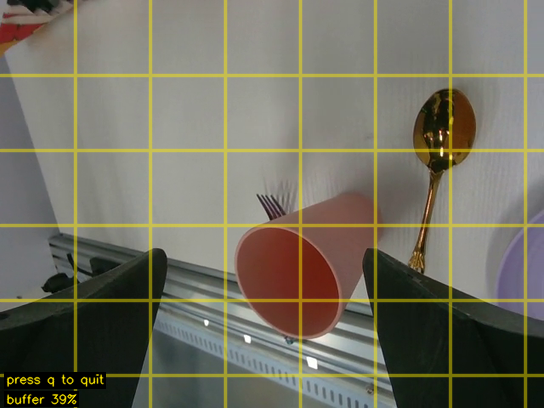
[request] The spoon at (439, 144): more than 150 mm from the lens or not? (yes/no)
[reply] yes
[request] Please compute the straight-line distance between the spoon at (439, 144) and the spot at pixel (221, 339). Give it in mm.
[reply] 414
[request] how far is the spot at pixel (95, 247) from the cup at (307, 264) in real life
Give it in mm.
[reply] 539
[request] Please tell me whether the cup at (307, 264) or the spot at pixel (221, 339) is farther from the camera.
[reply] spot at pixel (221, 339)
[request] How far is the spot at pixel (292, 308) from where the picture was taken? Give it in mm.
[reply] 253
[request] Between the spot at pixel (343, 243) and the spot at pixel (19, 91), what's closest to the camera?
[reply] spot at pixel (343, 243)
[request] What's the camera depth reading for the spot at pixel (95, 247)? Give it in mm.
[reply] 662
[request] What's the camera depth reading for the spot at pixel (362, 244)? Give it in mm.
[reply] 246
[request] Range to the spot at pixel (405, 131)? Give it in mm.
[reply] 273
